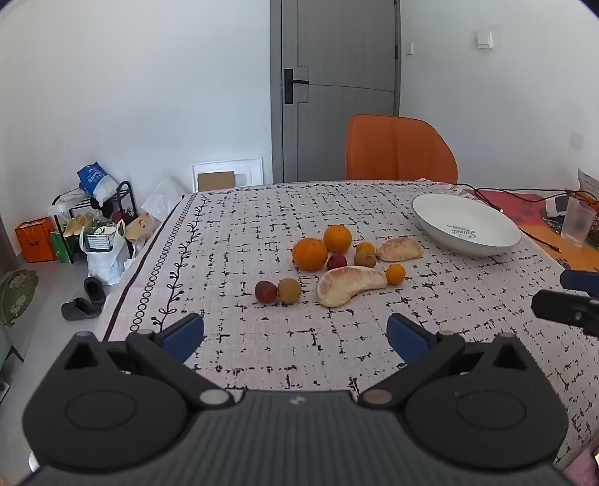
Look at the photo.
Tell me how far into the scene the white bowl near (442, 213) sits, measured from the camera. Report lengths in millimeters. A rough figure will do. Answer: 468
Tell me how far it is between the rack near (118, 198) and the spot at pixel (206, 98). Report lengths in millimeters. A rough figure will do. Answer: 846
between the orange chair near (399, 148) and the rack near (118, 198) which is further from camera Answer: rack
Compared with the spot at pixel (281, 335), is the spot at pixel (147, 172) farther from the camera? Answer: Yep.
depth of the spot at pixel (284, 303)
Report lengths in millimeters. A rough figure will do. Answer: 290
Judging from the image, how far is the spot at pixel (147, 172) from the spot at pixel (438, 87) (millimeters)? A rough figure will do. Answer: 1904
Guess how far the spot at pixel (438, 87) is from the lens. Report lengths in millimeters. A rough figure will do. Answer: 1222
